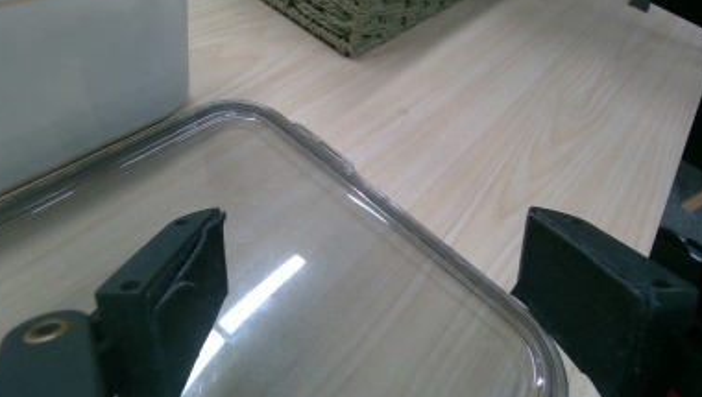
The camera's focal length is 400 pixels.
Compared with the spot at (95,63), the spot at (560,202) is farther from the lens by 8.3 cm.
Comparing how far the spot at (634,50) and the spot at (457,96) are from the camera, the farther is the spot at (634,50).
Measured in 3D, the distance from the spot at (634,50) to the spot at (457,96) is 21.9 cm.
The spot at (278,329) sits 14.5 cm from the camera.
